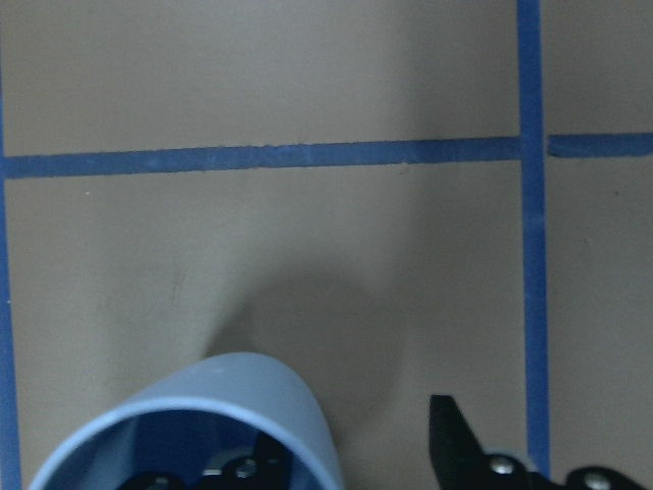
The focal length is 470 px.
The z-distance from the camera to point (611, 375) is 0.205 m.
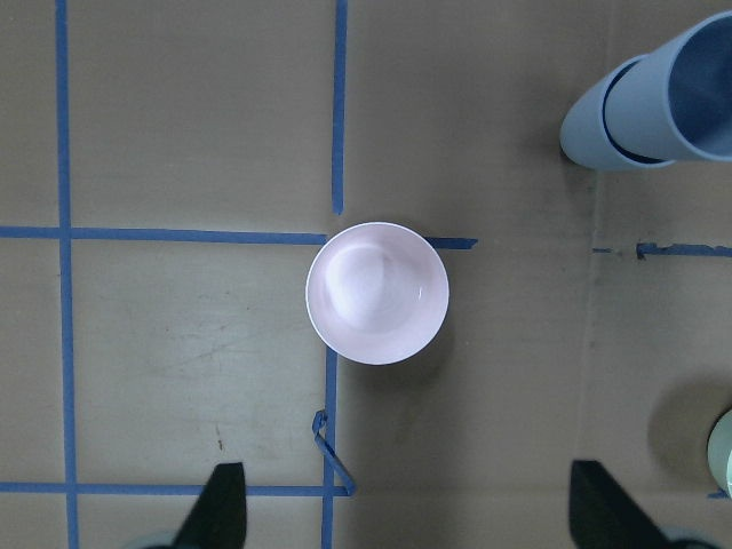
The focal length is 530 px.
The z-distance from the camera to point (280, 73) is 0.460 m.
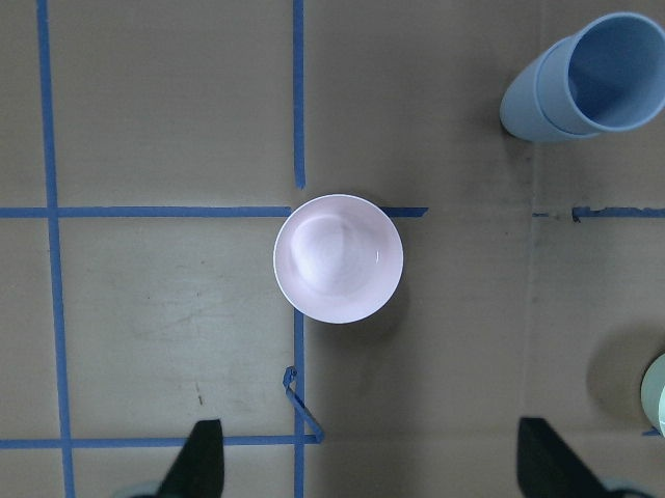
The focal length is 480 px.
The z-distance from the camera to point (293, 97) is 0.465 m.
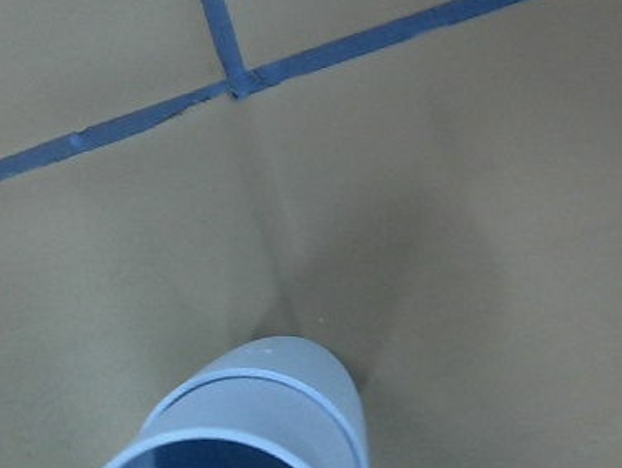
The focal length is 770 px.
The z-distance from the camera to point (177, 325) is 0.354 m.
